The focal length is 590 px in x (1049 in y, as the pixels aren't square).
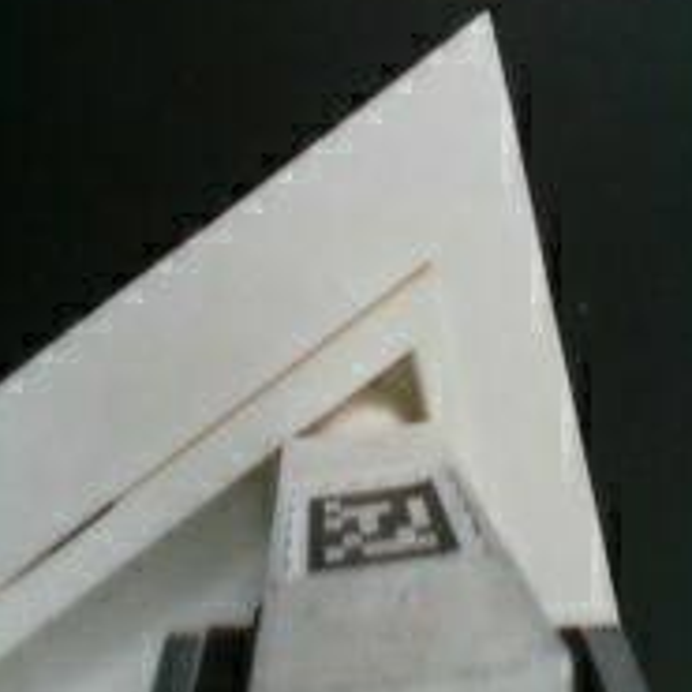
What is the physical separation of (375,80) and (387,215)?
0.034m

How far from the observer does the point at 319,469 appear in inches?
3.62

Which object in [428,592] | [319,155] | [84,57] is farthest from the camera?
[84,57]

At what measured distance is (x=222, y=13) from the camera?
13.9cm

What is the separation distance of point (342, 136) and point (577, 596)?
7.2 cm

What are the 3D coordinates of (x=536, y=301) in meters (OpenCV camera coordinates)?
(0.038, -0.005, 0.116)

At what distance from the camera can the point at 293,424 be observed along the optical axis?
11.8cm

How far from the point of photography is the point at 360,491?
8.5 centimetres

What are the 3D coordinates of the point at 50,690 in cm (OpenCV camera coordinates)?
(-7.4, 4.9, 15.0)

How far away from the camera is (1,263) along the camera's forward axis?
0.466 feet

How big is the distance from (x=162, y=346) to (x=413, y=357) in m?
0.049

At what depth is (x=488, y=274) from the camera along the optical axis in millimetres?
116

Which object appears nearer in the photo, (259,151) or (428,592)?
(428,592)

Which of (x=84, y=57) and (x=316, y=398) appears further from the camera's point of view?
(x=84, y=57)

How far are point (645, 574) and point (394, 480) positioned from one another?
0.323 ft

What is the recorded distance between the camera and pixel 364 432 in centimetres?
12.2

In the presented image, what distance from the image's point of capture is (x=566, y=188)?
0.144 meters

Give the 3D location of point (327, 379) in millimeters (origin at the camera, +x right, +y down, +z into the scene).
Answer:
(-4, 4, 117)

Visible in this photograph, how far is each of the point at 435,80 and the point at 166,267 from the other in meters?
0.055

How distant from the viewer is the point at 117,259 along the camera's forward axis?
14.3cm

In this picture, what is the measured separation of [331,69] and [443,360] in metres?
0.051

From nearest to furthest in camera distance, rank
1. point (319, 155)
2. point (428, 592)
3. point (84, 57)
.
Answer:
point (428, 592), point (319, 155), point (84, 57)

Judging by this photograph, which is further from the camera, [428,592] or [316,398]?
[316,398]
